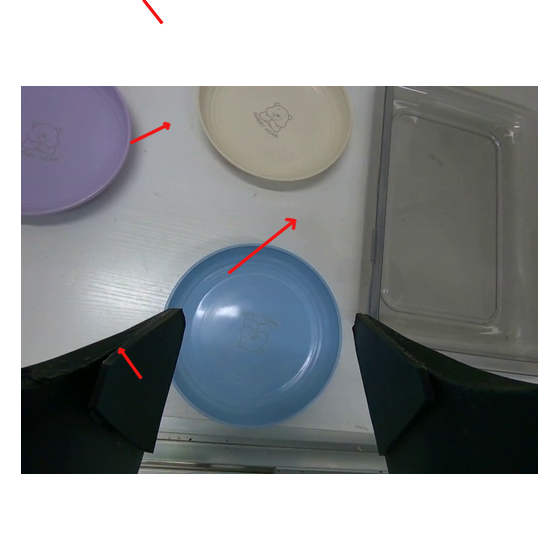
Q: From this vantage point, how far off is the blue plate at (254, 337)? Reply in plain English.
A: The depth at the blue plate at (254, 337) is 0.364 meters.
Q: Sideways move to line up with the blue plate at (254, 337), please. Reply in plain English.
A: The arm's lateral step to align the jaws with the blue plate at (254, 337) is 0.024 meters to the left.
